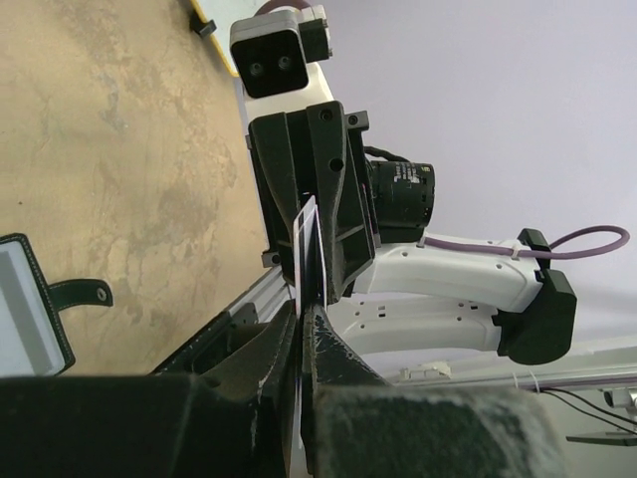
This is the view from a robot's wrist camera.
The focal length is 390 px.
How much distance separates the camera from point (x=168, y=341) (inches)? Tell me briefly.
That's 16.2 in.

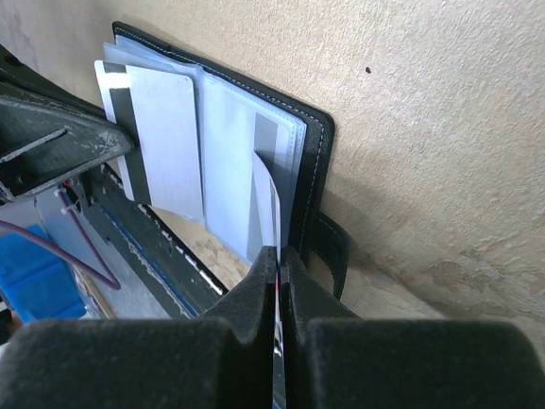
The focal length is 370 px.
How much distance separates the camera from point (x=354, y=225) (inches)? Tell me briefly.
That's 5.7 in.

